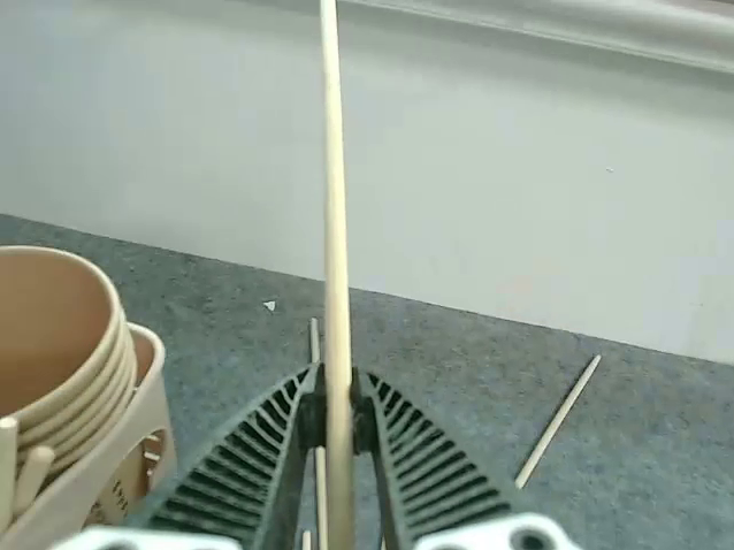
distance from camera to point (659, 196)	0.392 m
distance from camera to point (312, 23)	0.353 m
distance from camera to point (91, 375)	0.148 m
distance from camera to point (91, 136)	0.438 m
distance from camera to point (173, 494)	0.083 m
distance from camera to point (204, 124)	0.415 m
